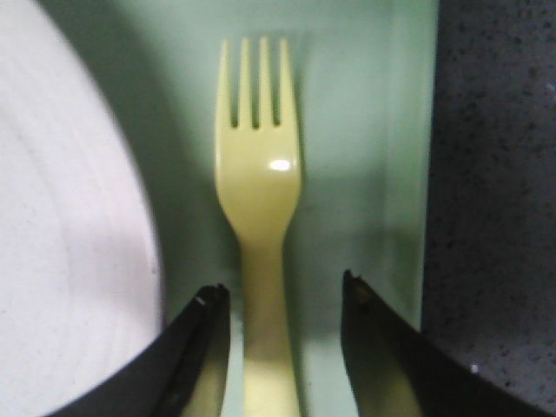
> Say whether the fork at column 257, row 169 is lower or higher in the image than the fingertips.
higher
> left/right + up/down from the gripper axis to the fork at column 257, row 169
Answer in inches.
0.3in to the left, 1.3in up
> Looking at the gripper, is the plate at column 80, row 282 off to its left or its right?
left
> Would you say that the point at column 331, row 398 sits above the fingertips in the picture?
no
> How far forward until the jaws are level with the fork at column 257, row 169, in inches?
roughly 1.0in
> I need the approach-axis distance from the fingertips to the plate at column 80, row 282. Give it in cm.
roughly 2.5cm
